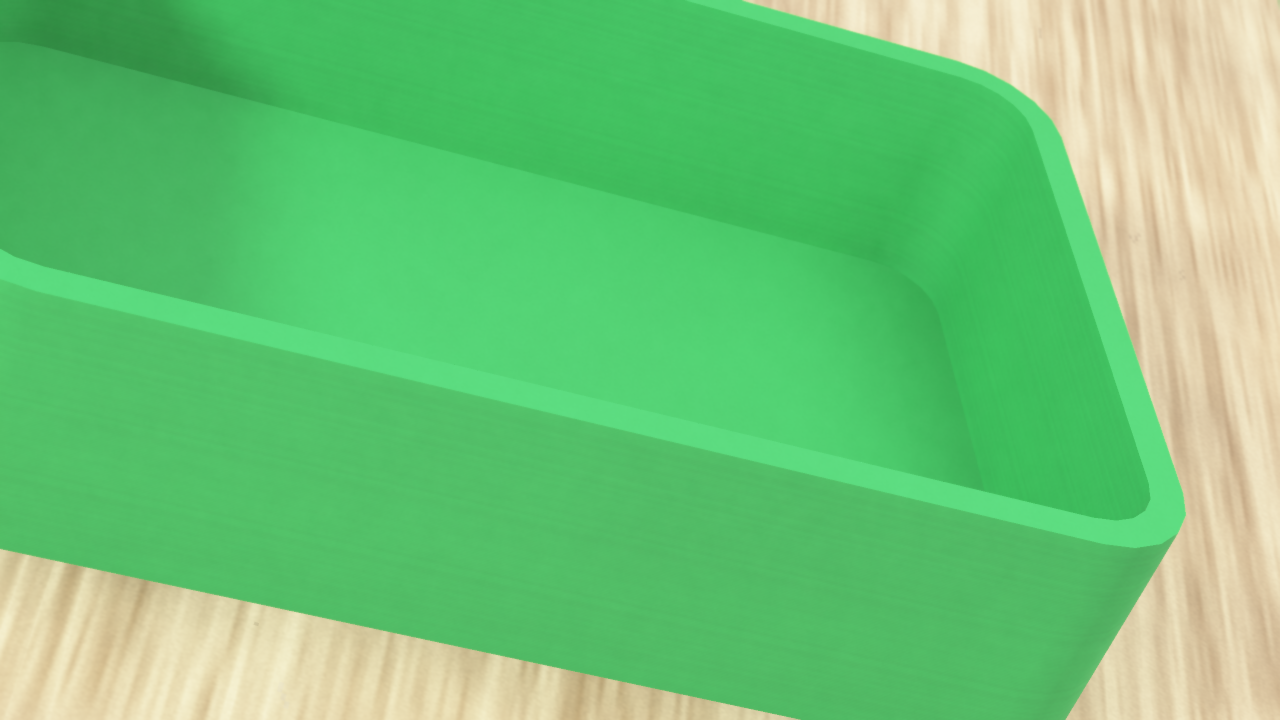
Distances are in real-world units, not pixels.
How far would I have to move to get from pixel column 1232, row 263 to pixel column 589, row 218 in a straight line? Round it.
Roughly 0.15 meters

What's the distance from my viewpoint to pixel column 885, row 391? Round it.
Roughly 0.52 meters

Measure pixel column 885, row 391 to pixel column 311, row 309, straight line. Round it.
Roughly 0.10 meters

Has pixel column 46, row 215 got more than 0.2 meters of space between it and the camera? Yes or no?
Yes

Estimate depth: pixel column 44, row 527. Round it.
Roughly 0.41 meters

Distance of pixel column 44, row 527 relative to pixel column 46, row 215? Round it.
Roughly 0.08 meters

